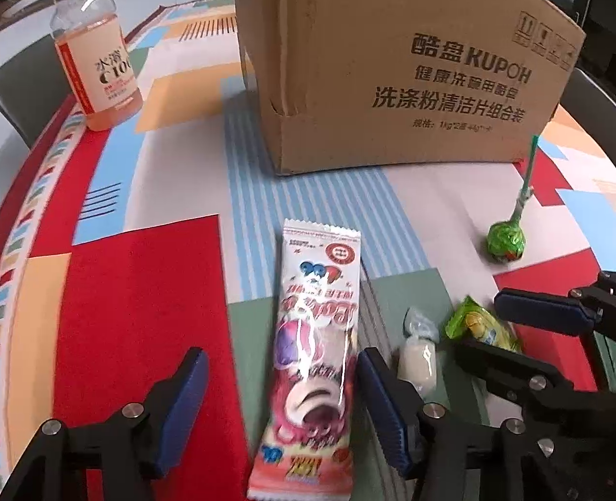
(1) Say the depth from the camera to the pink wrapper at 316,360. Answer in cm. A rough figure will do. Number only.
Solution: 11
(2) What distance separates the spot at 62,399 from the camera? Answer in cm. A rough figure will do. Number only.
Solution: 9
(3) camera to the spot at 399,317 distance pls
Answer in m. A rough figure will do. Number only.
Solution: 0.14
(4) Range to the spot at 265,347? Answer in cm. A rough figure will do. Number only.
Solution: 12
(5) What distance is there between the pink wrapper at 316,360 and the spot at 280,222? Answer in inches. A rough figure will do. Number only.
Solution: 3
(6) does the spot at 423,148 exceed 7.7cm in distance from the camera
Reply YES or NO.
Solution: YES
